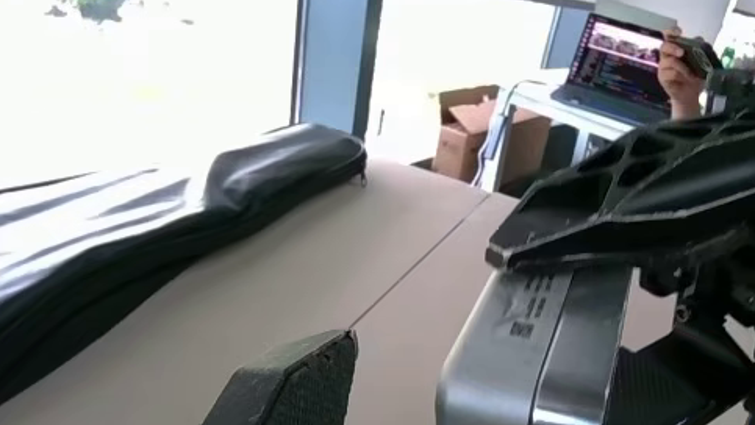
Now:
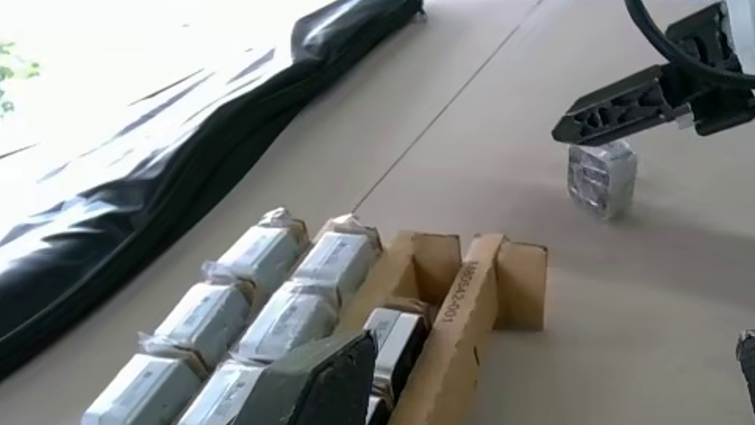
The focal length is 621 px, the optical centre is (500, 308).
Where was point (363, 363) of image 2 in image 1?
on the gripper
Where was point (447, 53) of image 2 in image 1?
[385, 232]
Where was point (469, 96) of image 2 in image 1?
[406, 293]
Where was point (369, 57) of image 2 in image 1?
[294, 211]
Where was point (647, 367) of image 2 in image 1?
out of view
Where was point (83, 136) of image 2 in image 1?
out of view
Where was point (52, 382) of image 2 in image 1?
out of view
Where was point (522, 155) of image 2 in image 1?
hidden
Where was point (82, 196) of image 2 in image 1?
out of view
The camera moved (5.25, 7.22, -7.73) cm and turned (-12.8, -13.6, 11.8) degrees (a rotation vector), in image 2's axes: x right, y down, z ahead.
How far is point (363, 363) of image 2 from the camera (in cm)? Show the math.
In image 1: it moves with the camera, so can't triangulate
Estimated depth: about 10.0 cm
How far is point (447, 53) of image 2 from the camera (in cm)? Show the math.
In image 1: (385, 232)
Lens distortion: small
Corrected for the turn = (385, 232) rotated by (12.8, 13.6, -11.8) degrees = (503, 99)
Shift in x = 503 - 447 = 56 px
Pixels from centre = 503 - 500 = 3 px
Depth = (focal length * move right - pixels from centre * move ahead) / shift = (621 * 5.25 - 3 * (-7.73)) / 56 = (3260.25 - (-23.19)) / 56 = 3283.44 / 56 = 58.6 cm
